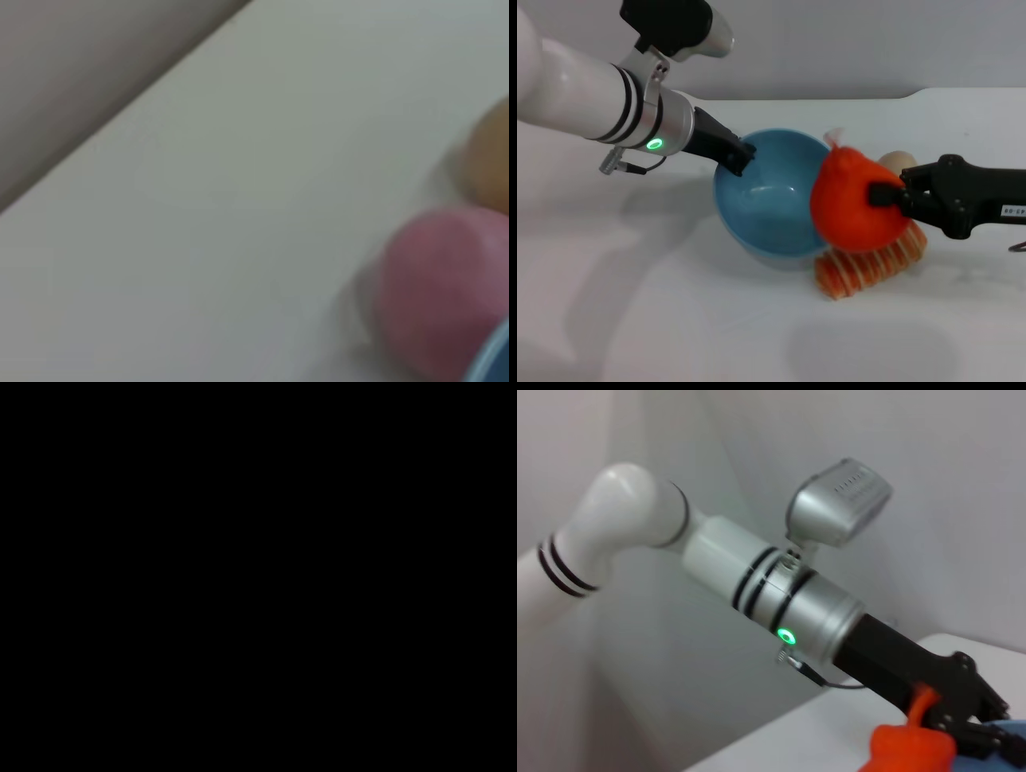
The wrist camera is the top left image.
1. What distance separates the spot at pixel (145, 190) from the camera? Measure in inches. A rough figure will do.
It's about 15 inches away.
2. Is the distance from the camera to the spot at pixel (273, 176) greater than the distance to the pink ball near (455, 285)?
Yes
3. Say how much deeper the spot at pixel (34, 151) sits than the spot at pixel (474, 334). Measure in inches. A rough figure will do.
The spot at pixel (34, 151) sits 4 inches further back.
4. If I'm looking through this camera, how far away is the spot at pixel (268, 135)? Measure in inches. A rough figure will do.
About 16 inches.
5. What's the depth of the spot at pixel (227, 251) in this frame? Measure in inches. A rough figure will do.
It's about 14 inches away.
